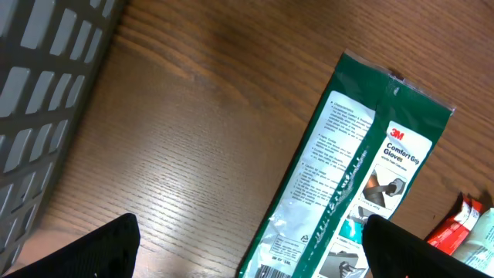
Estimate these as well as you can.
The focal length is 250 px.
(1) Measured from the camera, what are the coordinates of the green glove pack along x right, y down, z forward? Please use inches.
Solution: (5.1, -0.5, 9.9)
